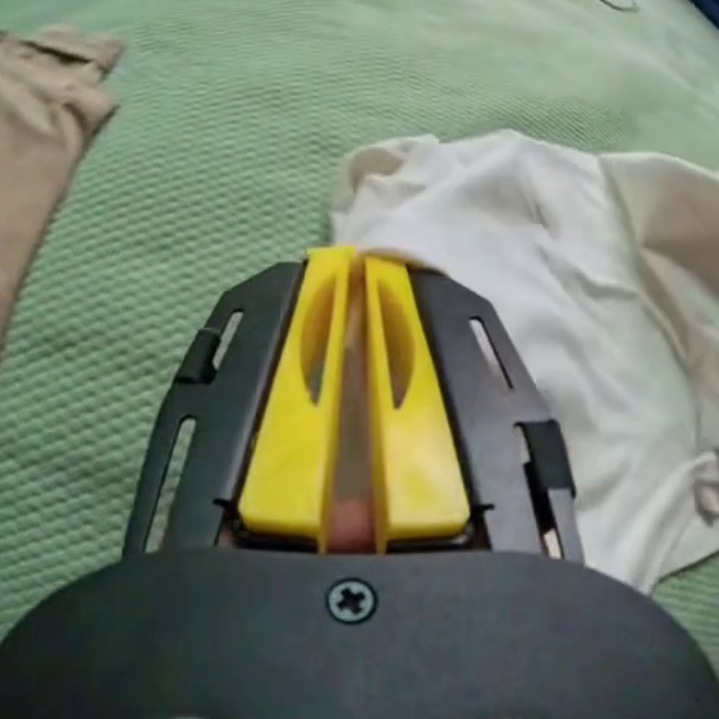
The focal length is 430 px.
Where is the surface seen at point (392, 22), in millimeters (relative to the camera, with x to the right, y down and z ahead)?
(37, -367, 373)

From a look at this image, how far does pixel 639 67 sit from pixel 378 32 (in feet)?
1.536

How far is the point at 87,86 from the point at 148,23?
5.15 inches

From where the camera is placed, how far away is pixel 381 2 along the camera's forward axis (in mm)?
387

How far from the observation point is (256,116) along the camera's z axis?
287 millimetres

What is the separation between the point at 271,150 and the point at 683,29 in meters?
1.219

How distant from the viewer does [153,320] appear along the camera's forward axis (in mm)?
229

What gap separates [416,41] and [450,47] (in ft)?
0.130

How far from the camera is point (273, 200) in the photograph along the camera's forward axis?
270mm

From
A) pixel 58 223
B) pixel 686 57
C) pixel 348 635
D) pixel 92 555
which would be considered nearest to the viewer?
pixel 348 635

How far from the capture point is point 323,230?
271mm

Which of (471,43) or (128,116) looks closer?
(128,116)

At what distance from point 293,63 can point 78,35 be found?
20.4 centimetres

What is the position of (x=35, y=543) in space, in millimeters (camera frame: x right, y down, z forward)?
(-175, 110, 189)

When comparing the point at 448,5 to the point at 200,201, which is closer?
the point at 200,201

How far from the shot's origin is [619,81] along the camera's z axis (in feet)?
1.451

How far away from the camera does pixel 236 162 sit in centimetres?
27.1

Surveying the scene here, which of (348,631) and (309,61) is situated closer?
(348,631)

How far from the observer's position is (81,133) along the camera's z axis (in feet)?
0.787

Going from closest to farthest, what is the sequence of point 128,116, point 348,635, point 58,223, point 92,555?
point 348,635 < point 92,555 < point 58,223 < point 128,116

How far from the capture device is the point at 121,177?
0.247 m

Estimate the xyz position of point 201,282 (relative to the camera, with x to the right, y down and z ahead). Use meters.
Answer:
(-0.095, -0.044, 0.243)

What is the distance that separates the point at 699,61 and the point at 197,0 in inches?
40.64
